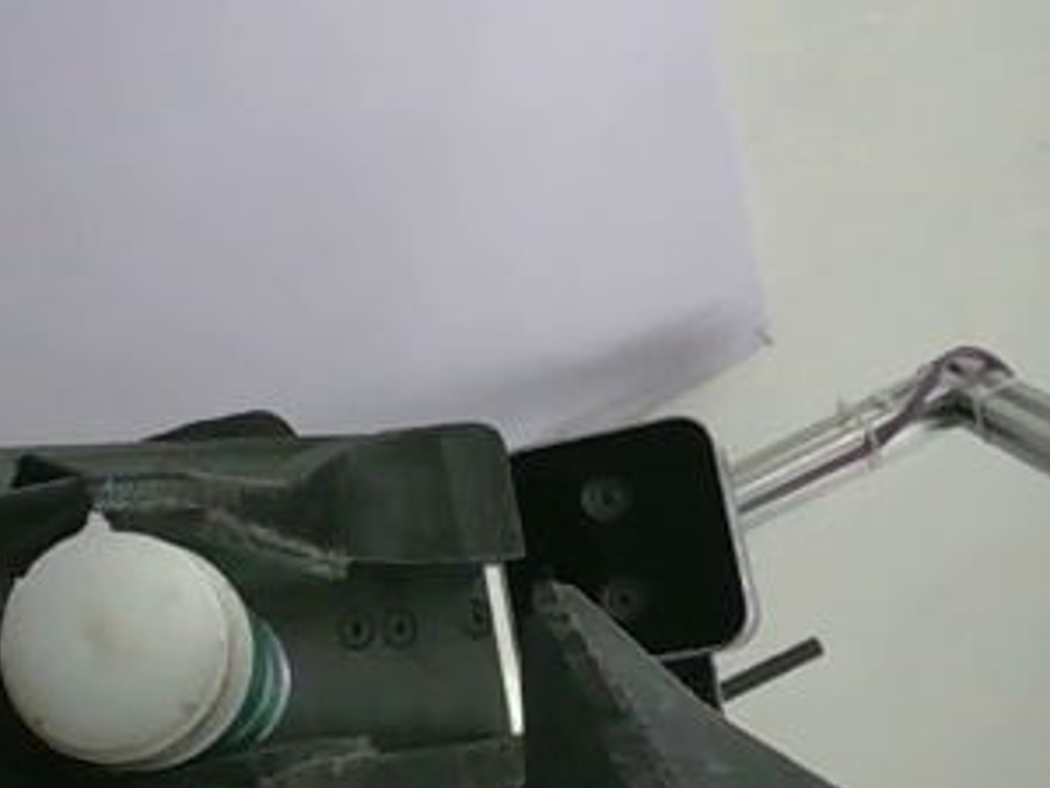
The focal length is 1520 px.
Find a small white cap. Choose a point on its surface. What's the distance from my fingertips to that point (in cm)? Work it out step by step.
Where the fingertips would meet: pixel (291, 604), depth ≈ 14.9 cm
Small white cap: pixel (124, 642), depth ≈ 11.0 cm
Forward = object depth - fingertip depth = 11.0 - 14.9 = -3.9 cm
Right of the fingertips ≈ -1.1 cm
Down from the fingertips ≈ -0.2 cm
Distance = sqrt(forward^2 + right^2 + down^2) = sqrt((-3.9)^2 + (-1.1)^2 + (-0.2)^2) = 4.1 cm
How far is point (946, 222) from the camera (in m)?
1.060
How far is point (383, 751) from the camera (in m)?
0.195
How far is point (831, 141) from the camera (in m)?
1.003
